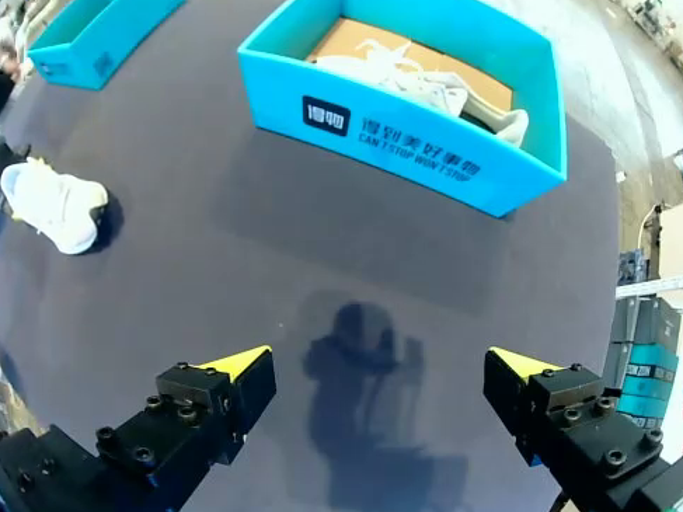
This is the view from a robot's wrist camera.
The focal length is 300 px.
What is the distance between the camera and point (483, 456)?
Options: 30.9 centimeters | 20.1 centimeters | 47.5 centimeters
30.9 centimeters
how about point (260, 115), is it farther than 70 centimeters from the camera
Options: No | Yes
No
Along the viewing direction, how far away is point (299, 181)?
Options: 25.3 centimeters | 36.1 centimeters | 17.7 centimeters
36.1 centimeters
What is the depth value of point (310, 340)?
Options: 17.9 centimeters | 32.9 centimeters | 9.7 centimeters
32.9 centimeters
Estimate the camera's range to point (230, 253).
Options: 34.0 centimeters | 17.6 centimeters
34.0 centimeters
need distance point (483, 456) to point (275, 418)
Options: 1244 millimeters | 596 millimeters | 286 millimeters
286 millimeters
